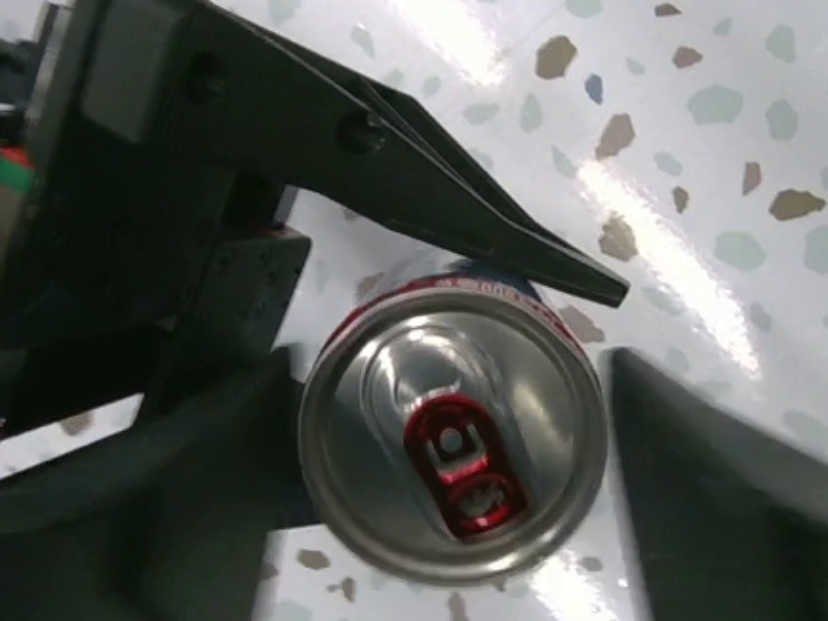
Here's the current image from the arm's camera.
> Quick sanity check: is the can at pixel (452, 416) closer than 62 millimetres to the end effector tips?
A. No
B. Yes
B
